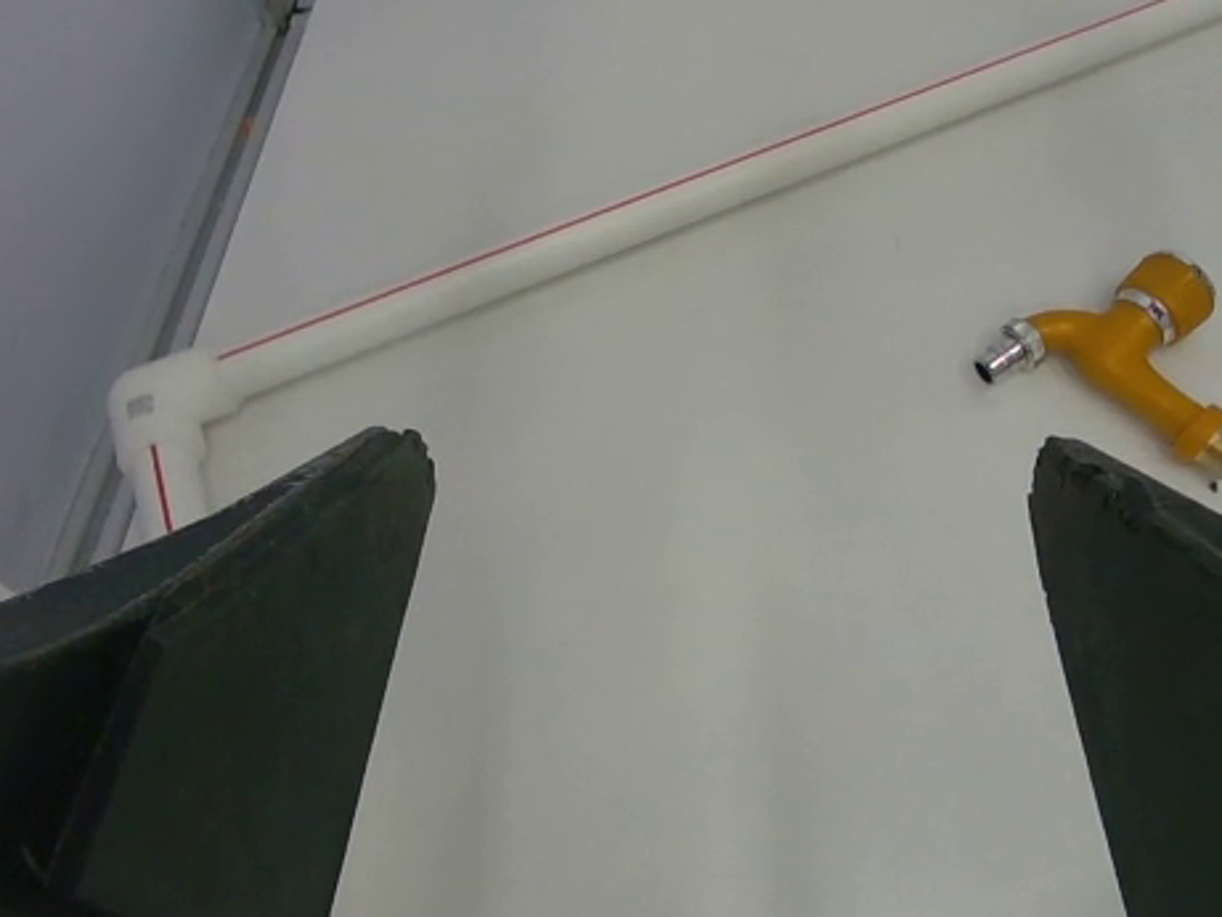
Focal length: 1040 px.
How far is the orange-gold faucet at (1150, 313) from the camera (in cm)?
48.0
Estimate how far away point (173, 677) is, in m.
0.083
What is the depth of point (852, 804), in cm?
36.3
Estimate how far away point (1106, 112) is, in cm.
57.4
